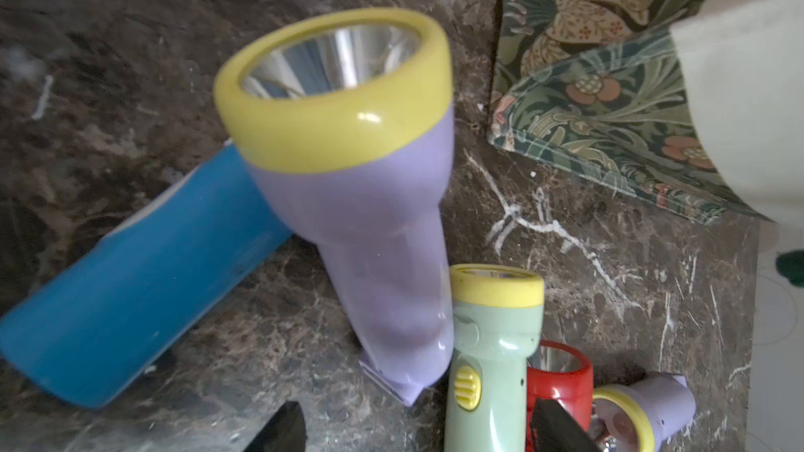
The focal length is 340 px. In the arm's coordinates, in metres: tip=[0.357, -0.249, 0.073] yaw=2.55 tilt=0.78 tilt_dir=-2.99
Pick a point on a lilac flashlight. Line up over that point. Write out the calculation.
Lilac flashlight: at (356, 195)
Where the gripper would land: (334, 359)
Offset right in the image ≈ -0.028 m (measured in the arm's xy plane; from this camera angle, the point appears right of the landing spot)
Offset up in the image ≈ 0.055 m
Image right, in the arm's axes = (cos(yaw), sin(yaw)) = (cos(2.55), sin(2.55)) = (-0.830, 0.558)
Image up, in the arm's axes = (-sin(yaw), cos(yaw)) = (-0.558, -0.830)
Move = offset right · image right + offset up · image up = -0.028 · (-0.830, 0.558) + 0.055 · (-0.558, -0.830) = (-0.007, -0.061) m
Goal = tip + move = (0.357, -0.249) + (-0.007, -0.061) = (0.350, -0.310) m
Distance to move = √((-0.007)² + (-0.061)²) = 0.061 m
Lined up already (within 0.02 m)? 0.061 ≥ 0.02, so no
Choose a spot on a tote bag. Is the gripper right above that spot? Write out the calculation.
Tote bag: at (791, 95)
Where the gripper would land: (334, 359)
Offset right in the image ≈ 0.120 m
Offset up in the image ≈ 0.093 m
Image right, in the arm's axes = (cos(yaw), sin(yaw)) = (cos(2.55), sin(2.55)) = (-0.830, 0.558)
Image up, in the arm's axes = (-sin(yaw), cos(yaw)) = (-0.558, -0.830)
Move = offset right · image right + offset up · image up = 0.120 · (-0.830, 0.558) + 0.093 · (-0.558, -0.830) = (-0.151, -0.010) m
Goal = tip + move = (0.357, -0.249) + (-0.151, -0.010) = (0.206, -0.259) m
Distance to move = √((-0.151)² + (-0.010)²) = 0.151 m
Lined up (within 0.02 m)? 0.151 ≥ 0.02, so no
